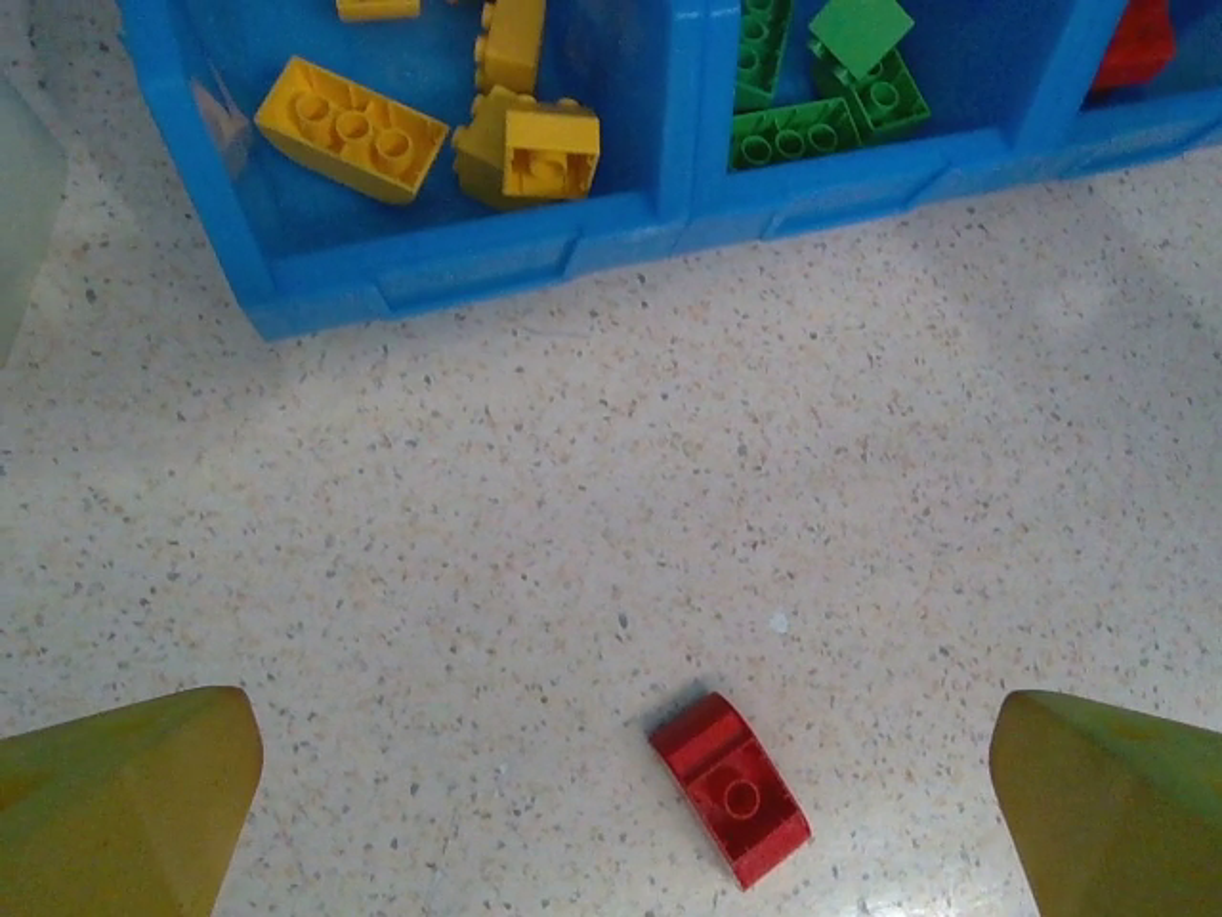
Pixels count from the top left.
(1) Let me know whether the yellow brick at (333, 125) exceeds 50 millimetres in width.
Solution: no
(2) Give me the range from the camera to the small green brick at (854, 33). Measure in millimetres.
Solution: 303 millimetres
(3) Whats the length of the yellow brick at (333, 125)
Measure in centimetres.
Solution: 6.4 centimetres
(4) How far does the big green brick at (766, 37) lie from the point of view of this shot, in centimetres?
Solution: 32.1 centimetres
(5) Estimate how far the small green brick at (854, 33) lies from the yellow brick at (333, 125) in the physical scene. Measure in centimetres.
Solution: 21.3 centimetres
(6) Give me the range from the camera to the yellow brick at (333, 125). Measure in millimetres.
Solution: 281 millimetres
